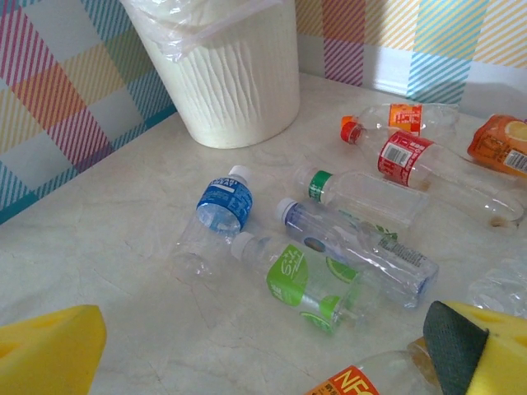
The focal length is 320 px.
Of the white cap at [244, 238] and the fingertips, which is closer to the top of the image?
the white cap at [244, 238]
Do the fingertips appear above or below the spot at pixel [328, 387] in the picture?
above
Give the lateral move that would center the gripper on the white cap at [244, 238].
20 millimeters to the left
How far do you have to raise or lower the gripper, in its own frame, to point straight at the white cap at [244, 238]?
127 millimeters down
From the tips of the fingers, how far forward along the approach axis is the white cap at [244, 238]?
237 millimeters
